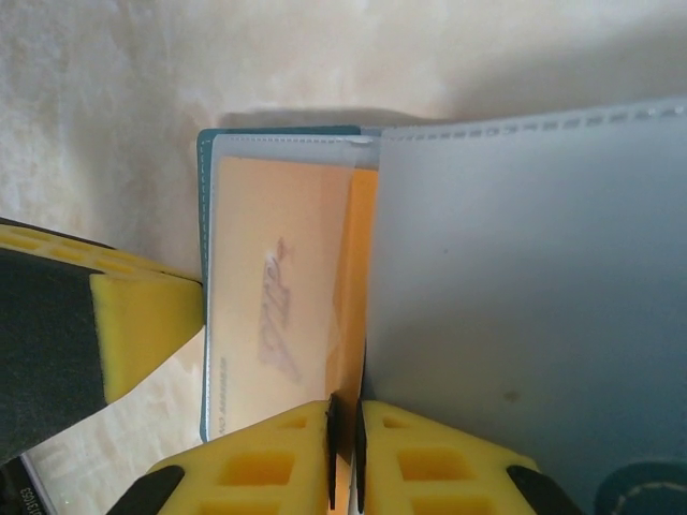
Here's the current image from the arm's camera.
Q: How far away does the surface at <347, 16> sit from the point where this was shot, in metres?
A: Close to 0.099 m.
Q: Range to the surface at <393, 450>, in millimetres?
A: Roughly 68 mm.
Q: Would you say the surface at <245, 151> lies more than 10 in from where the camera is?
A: Nope
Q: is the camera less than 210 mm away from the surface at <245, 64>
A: Yep
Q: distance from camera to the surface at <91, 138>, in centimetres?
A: Looks like 19.6 cm.
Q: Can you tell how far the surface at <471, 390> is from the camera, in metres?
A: Maybe 0.078 m.
